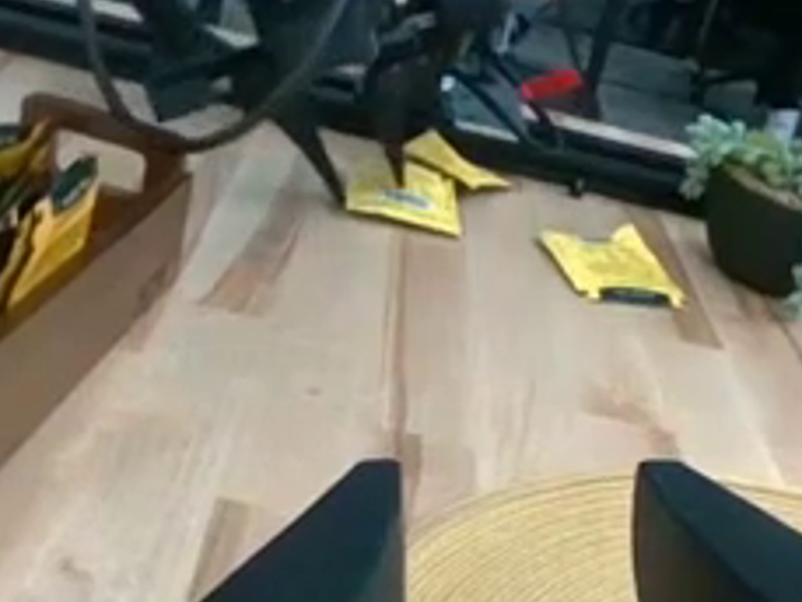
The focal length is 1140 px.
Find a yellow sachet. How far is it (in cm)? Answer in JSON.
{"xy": [418, 201], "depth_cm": 63.7}
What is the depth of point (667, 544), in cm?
9.4
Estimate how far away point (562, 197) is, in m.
0.72
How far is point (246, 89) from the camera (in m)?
0.57
